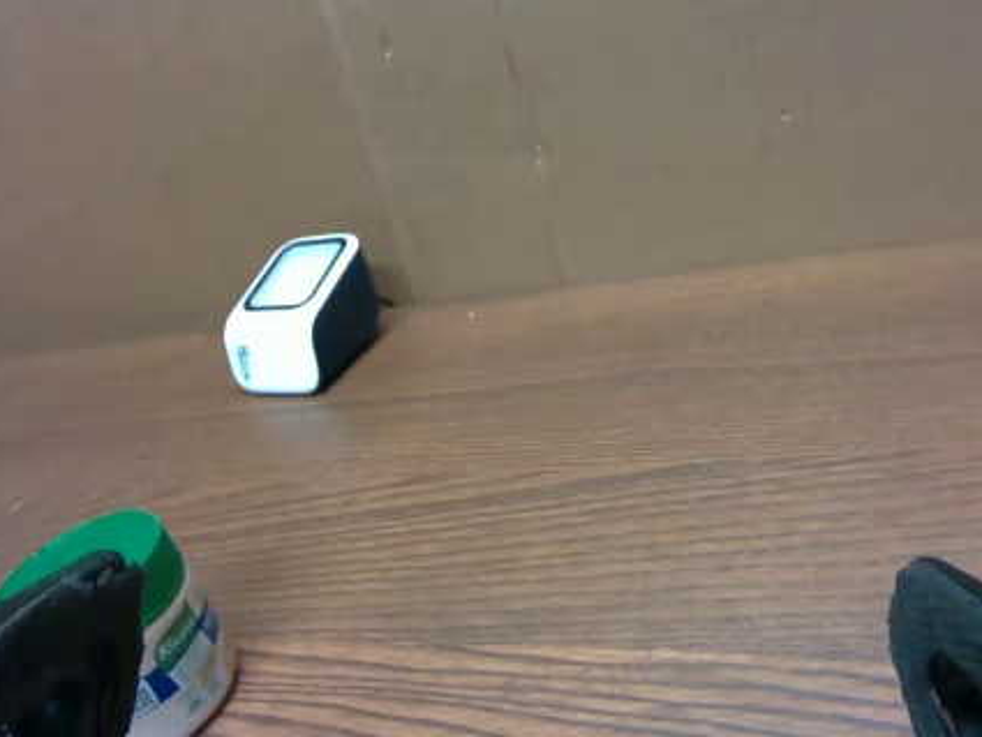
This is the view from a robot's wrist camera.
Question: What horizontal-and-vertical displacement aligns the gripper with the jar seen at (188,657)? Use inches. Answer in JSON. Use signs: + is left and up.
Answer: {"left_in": 5.6, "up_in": -7.2}

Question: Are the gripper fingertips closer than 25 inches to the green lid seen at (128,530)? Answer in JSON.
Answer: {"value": true}

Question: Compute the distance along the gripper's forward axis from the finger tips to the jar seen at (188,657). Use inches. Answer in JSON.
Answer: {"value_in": 5.8}

